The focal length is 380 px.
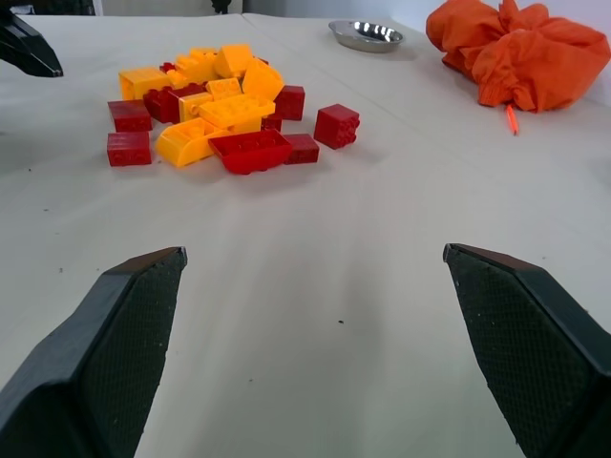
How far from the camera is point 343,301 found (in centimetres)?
21.4

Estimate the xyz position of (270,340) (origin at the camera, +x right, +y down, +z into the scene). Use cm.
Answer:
(-1.5, 5.7, 18.8)

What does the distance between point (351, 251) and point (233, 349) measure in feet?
0.340

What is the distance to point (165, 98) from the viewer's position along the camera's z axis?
1.140 ft

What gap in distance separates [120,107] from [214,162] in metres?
0.107

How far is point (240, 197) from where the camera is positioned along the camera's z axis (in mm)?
284

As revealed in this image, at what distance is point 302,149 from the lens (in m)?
0.324

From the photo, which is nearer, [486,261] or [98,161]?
[486,261]

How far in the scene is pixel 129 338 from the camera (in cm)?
6.7

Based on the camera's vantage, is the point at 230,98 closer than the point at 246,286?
No

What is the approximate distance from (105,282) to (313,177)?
0.257 meters

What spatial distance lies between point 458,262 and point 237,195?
0.211 metres

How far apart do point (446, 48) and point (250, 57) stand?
14.85 inches

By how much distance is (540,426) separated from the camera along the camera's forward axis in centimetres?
6.5

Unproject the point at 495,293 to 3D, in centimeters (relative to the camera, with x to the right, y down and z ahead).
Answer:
(4.1, 1.4, 7.8)

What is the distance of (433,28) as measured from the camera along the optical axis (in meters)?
0.625

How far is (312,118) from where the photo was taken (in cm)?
41.0

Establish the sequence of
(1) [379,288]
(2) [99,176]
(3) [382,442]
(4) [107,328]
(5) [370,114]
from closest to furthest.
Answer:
(4) [107,328]
(3) [382,442]
(1) [379,288]
(2) [99,176]
(5) [370,114]

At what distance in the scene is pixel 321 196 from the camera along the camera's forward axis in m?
0.298

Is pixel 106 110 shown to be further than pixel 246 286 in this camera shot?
Yes

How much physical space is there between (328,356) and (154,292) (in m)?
0.124

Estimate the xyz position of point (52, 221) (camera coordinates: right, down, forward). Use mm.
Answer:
(-158, -3, 237)

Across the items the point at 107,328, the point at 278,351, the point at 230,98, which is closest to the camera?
the point at 107,328
